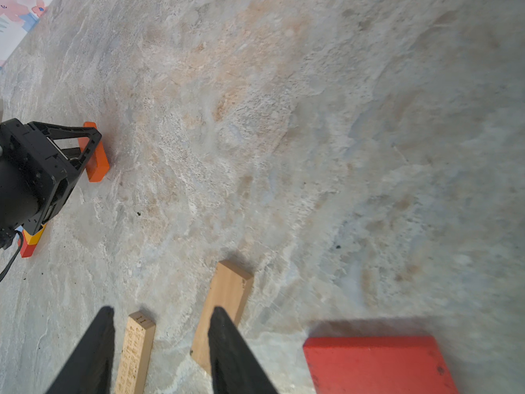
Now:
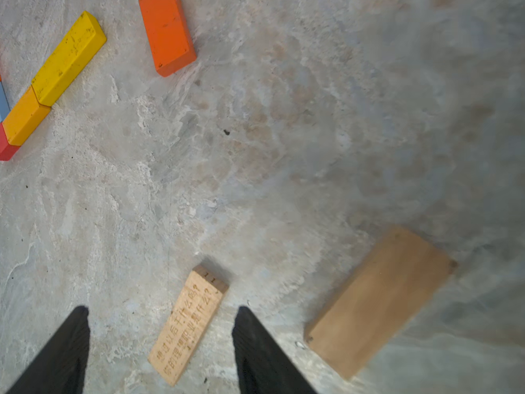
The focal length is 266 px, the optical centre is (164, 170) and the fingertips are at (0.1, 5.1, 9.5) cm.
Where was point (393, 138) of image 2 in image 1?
[214, 202]
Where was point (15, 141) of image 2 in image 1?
[32, 242]
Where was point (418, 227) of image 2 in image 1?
[236, 259]
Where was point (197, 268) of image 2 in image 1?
[133, 314]
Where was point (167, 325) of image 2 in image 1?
[121, 362]
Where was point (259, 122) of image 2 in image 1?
[153, 204]
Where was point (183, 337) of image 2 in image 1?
[130, 369]
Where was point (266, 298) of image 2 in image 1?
[175, 328]
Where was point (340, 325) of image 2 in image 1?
[203, 337]
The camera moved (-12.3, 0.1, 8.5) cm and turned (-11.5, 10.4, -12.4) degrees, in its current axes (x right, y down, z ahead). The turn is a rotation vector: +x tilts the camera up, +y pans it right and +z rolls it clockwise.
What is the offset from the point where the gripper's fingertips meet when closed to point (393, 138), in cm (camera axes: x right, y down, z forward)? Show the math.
In image 1: (214, 202)
Lens distortion: small
Without the rotation = (214, 202) rotated by (11.5, -10.4, 12.4) degrees = (163, 153)
Shift in x = 163 - 393 = -230 px
Pixels from centre = 163 - 164 = -1 px
Depth = (focal length * move right - pixels from centre * move ahead) / shift = (266 * (-12.3) - (-1) * 8.5) / (-230) = (-3271.8 - (-8.5)) / (-230) = -3263.3 / (-230) = 14.2 cm
Right of the camera = (x - centre x) * depth / focal length = (393 - 164) * 14.2 / 266 = 12.2 cm
Down from the camera = (y - centre y) * depth / focal length = (138 - 170) * 14.2 / 266 = -1.7 cm
Offset = (right, down, depth) - fingertips = (12.2, -1.7, 14.2) - (0.1, 5.1, 9.5) = (12.1, -6.8, 4.7) cm
Between the fingers? no
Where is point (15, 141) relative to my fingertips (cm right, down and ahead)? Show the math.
In image 1: (32, 242)
Lens distortion: small
Without the rotation = (32, 242) rotated by (11.5, -10.4, 12.4) degrees = (-39, 154)
Shift in x = -39 - 15 = -54 px
Pixels from centre = -39 - 164 = -203 px
Depth = (focal length * move right - pixels from centre * move ahead) / shift = (266 * (-12.3) - (-203) * 8.5) / (-54) = (-3271.8 - (-1725.5)) / (-54) = -1546.3 / (-54) = 28.6 cm
Right of the camera ~ -16.0 cm
Down from the camera ~ -2.8 cm
Offset = (right, down, depth) - fingertips = (-16.0, -2.8, 28.6) - (0.1, 5.1, 9.5) = (-16.1, -7.9, 19.1) cm
Between the fingers? no
